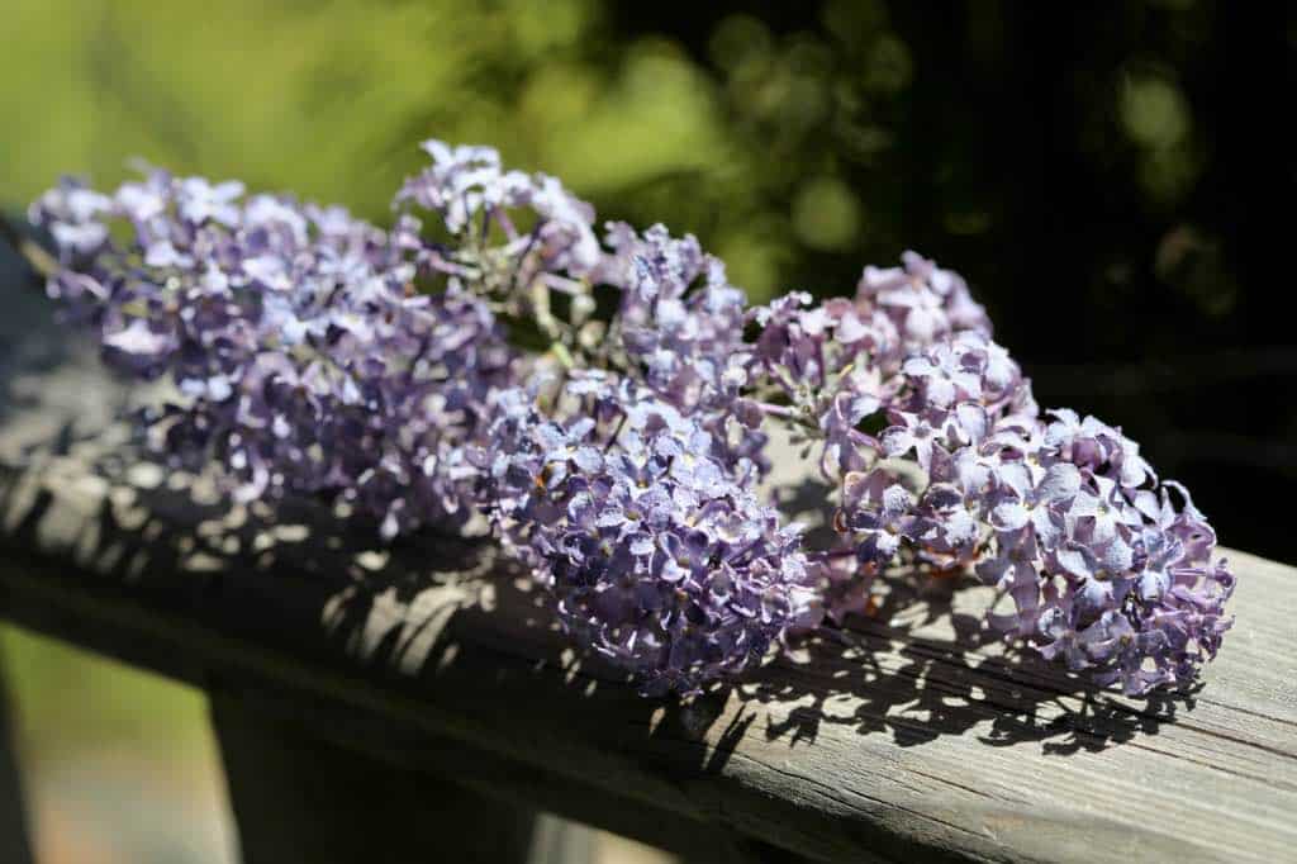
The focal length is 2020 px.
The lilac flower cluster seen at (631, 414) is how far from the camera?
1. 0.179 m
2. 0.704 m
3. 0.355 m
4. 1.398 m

3

